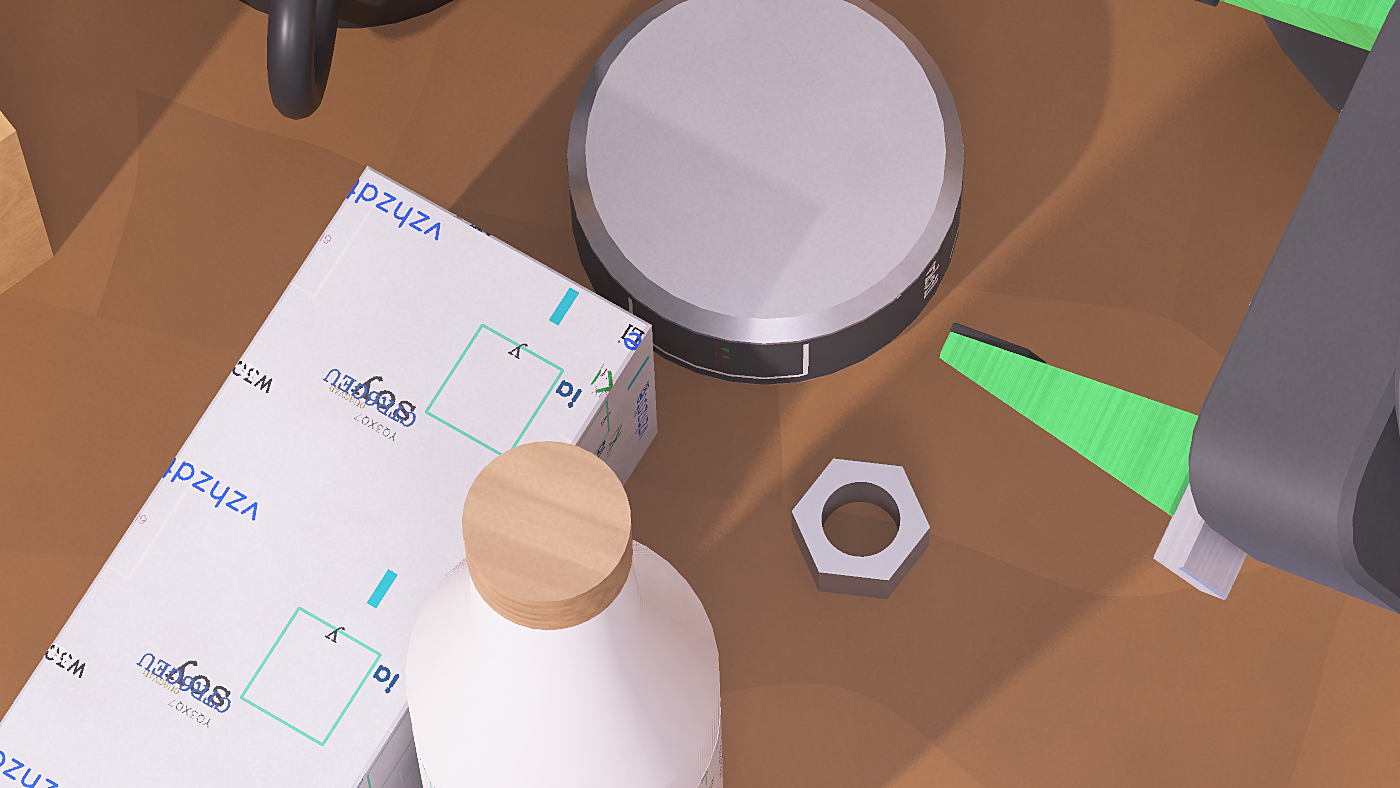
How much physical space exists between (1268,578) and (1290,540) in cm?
37.6

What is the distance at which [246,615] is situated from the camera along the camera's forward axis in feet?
4.29

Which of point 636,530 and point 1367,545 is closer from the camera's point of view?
point 1367,545

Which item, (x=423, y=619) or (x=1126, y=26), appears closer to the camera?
(x=423, y=619)

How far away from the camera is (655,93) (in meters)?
1.38

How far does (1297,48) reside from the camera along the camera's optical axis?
1.40 meters

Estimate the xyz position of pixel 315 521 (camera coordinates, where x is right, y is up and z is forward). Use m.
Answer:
(-0.078, -0.026, 1.314)

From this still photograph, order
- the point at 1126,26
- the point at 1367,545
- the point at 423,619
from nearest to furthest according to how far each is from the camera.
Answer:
the point at 1367,545
the point at 423,619
the point at 1126,26

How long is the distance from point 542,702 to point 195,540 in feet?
0.47

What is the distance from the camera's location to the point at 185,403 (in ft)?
4.58

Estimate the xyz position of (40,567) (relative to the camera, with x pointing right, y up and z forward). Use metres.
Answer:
(-0.141, -0.037, 1.385)

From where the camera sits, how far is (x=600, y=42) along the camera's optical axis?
56.06 inches

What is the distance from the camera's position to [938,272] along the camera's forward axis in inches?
54.68

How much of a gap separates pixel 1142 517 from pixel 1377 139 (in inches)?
14.93

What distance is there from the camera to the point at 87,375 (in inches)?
55.10

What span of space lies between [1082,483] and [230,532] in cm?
19.3

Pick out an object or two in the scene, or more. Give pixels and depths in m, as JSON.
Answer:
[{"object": "nut", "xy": [868, 489], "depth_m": 1.379}]

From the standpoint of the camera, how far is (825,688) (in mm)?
1374
